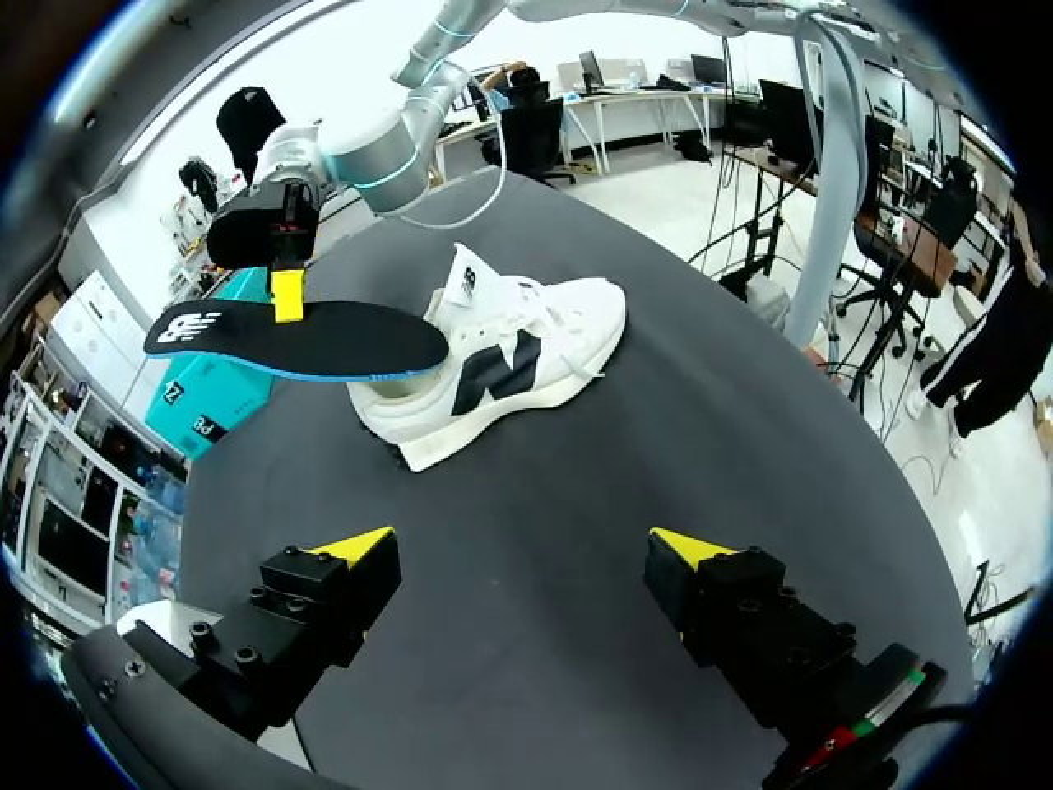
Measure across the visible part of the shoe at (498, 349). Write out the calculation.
True size ≈ 21.7 cm
Endpoints: (409, 465), (547, 287)
Apparent size = √((547 − 409)² + (465 − 287)²) = 225 px
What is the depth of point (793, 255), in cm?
142.8
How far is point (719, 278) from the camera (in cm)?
78.2
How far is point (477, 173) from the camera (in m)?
0.907
